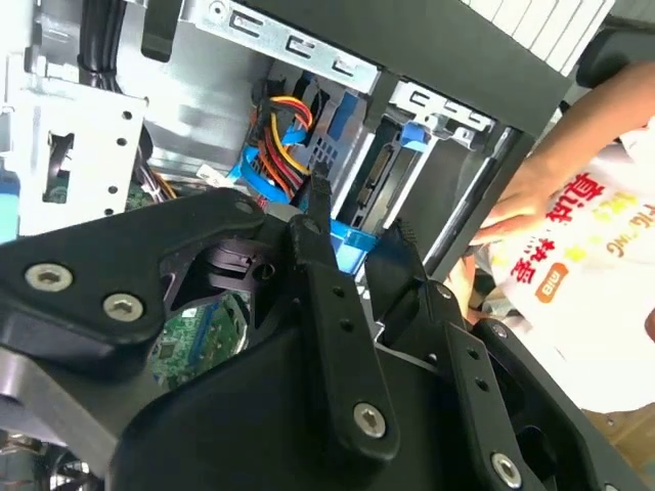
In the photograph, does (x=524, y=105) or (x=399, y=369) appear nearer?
(x=399, y=369)

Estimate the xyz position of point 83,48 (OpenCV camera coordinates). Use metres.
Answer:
(-0.087, -0.070, 0.145)

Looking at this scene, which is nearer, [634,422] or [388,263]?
[388,263]

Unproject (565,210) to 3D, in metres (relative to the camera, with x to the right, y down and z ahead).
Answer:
(0.419, -0.058, 0.703)

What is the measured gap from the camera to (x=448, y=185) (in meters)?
0.276

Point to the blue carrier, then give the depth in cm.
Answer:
(353, 246), 19.9 cm

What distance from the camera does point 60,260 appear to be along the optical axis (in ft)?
0.220

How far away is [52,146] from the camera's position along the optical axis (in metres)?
0.140

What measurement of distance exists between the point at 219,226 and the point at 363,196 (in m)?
0.150

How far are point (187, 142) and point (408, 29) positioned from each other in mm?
215

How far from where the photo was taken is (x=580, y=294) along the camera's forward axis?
69.1cm

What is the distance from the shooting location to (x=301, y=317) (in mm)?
87

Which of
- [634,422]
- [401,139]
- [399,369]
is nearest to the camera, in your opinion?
[399,369]

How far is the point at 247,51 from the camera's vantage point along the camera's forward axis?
0.305 m

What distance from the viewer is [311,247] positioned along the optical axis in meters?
0.111

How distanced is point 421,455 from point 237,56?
30.6cm

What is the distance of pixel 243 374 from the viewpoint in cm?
6.9

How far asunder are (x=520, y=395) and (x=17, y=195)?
0.163 metres
